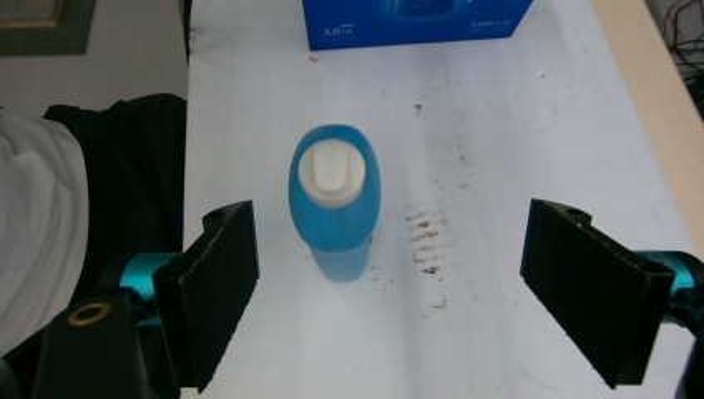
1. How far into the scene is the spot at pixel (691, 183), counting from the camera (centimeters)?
40
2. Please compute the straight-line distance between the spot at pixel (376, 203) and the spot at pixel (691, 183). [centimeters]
41
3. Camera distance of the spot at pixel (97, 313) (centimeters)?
6
